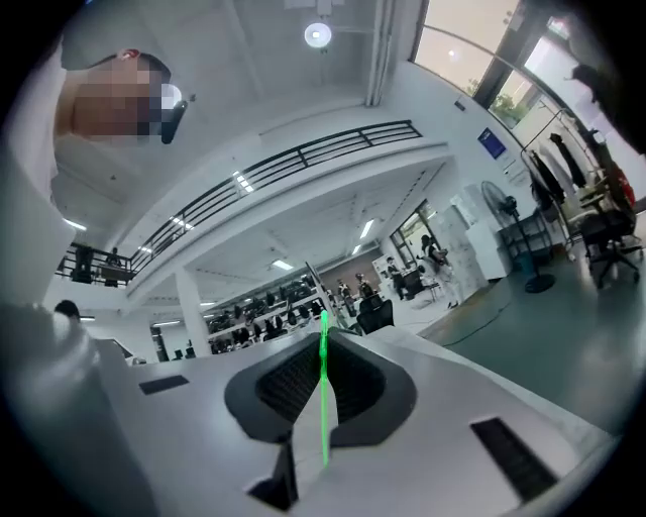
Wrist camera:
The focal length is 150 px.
As seen in the photo, which lies farther from the camera: point <216, 205> or point <400, 321>? Tell me briefly.
Answer: Between point <216, 205> and point <400, 321>, the greater distance from the camera belongs to point <400, 321>.
Which is closer to where the photo was taken from, point <408, 280> or point <420, 129>? Tell me briefly.
Answer: Point <408, 280> and point <420, 129> differ in depth, and the closer of them is point <420, 129>.
How far is point <215, 157> from me, looking through this camera, in meters? Tell me briefly.
Answer: The estimated depth of point <215, 157> from the camera is 2.82 meters.
Pick the farther one: point <205, 201> or point <221, 261>. Tell me briefly.
Answer: Of point <205, 201> and point <221, 261>, the one farther from the camera is point <221, 261>.
What is the Euclidean distance between point <420, 129> and point <205, 201>, in meters? Tell me briefly.
Answer: distance from point <420, 129> to point <205, 201> is roughly 4.80 meters
